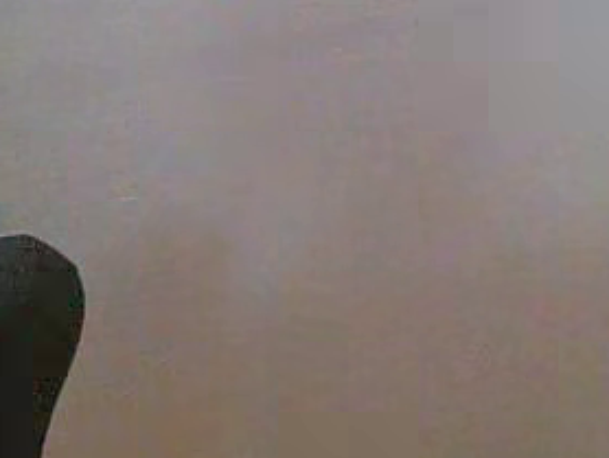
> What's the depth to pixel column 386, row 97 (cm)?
46.0
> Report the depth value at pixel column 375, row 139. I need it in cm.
47.4
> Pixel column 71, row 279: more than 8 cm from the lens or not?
yes
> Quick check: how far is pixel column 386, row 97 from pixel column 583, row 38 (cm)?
10.1
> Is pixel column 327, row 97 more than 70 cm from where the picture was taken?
no
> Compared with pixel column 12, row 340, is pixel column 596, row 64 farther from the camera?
yes
